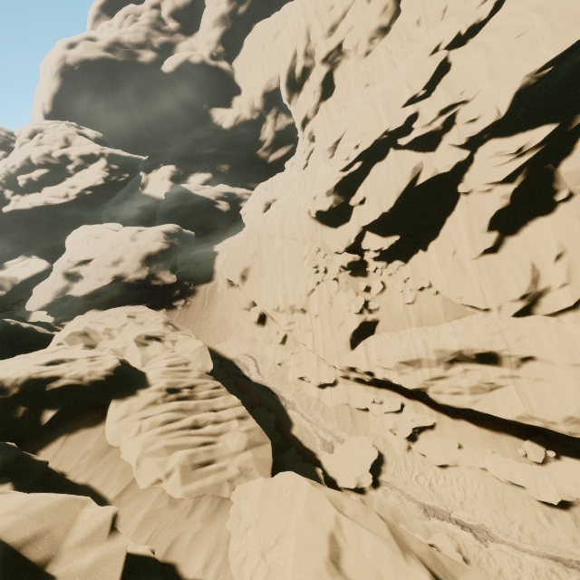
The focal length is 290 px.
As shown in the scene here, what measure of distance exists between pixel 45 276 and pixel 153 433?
47.4 m

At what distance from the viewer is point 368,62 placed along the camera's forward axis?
2573 cm

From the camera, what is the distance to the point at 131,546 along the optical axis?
23.4ft

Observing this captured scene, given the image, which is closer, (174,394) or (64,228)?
(174,394)

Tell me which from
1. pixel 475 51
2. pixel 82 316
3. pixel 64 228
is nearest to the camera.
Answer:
pixel 475 51

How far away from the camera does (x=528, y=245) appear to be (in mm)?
12445

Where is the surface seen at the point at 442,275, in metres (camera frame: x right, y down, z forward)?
(7.68, -0.75, 14.59)

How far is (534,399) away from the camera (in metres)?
11.2

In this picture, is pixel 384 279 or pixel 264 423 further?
pixel 384 279

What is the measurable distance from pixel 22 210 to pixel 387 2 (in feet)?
188

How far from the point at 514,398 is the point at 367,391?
664 cm

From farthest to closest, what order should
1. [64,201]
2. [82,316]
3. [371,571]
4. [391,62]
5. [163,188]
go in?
[163,188] → [64,201] → [391,62] → [82,316] → [371,571]

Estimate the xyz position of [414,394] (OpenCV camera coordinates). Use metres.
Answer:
(6.28, 5.28, 14.62)

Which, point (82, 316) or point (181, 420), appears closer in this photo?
point (181, 420)

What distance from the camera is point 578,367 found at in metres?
10.5

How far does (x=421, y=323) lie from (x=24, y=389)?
17346 millimetres

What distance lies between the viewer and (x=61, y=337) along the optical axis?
1533 cm

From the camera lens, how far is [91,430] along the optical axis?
1098cm

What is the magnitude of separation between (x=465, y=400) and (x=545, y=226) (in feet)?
26.5

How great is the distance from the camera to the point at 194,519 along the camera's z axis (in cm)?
837

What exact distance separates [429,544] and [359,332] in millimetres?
9195

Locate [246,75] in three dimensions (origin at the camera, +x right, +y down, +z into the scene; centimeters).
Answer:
(-1163, -5672, 7675)

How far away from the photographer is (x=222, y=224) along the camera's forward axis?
169 ft
